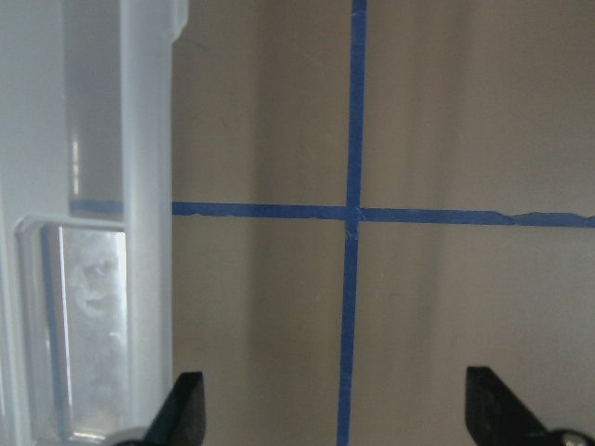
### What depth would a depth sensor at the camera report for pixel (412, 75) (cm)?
around 29.4 cm

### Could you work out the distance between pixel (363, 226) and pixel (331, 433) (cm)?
around 17.4 cm

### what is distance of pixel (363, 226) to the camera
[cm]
around 31.6 cm

